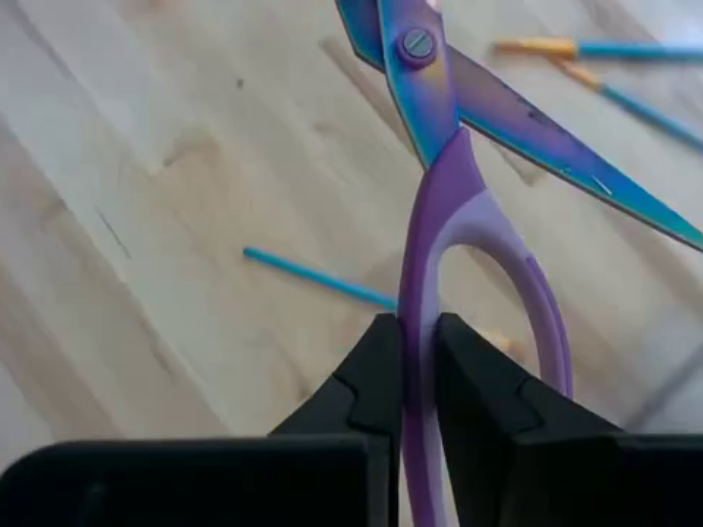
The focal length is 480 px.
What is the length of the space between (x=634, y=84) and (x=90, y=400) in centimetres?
38.0

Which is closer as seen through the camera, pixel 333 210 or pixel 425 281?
pixel 425 281

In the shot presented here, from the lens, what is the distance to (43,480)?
0.038 meters

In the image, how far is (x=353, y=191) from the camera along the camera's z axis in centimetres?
28.5

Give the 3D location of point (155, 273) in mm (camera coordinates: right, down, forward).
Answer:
(-109, 5, 275)

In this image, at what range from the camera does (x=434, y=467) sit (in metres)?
0.103

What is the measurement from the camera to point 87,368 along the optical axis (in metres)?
0.264

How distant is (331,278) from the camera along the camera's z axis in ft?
0.899

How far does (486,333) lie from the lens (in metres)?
0.269

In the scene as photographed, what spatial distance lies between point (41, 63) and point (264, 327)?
0.213m

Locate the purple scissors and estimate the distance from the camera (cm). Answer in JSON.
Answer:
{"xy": [465, 174], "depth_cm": 11.0}

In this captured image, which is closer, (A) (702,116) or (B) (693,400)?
(B) (693,400)

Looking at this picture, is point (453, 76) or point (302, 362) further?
point (302, 362)

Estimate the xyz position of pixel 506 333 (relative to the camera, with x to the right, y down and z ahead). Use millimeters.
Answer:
(89, 40, 269)

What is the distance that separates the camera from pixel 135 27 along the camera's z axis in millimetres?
306

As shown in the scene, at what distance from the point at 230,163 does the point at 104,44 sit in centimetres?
11.2

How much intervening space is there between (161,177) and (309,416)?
0.256m

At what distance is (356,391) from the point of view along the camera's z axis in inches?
2.74
